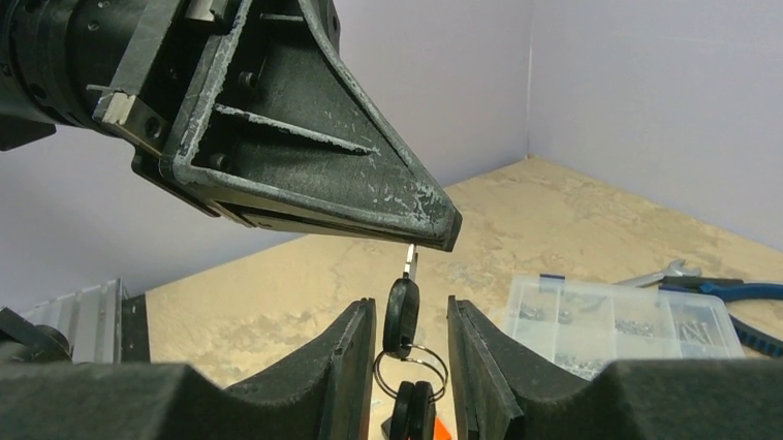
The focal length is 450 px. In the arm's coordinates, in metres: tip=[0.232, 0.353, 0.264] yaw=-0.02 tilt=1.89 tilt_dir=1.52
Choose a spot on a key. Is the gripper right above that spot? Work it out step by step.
Key: pixel (402, 307)
Going straight down, the gripper lands at: (412, 295)
Gap right in the image ≈ -0.003 m
Gap up in the image ≈ -0.016 m
Image right, in the arm's axes = (cos(yaw), sin(yaw)) = (cos(-0.02), sin(-0.02)) = (1.000, -0.020)
Image up, in the arm's axes = (-sin(yaw), cos(yaw)) = (0.020, 1.000)
Move = gap right × image right + gap up × image up = -0.003 × (1.000, -0.020) + (-0.016) × (0.020, 1.000) = (-0.003, -0.016) m
New position = tip + move = (0.232, 0.353) + (-0.003, -0.016) = (0.229, 0.337) m
Distance to move = √((-0.003)² + (-0.016)²) = 0.016 m
Lined up (within 0.02 m)? 0.016 < 0.02, so yes
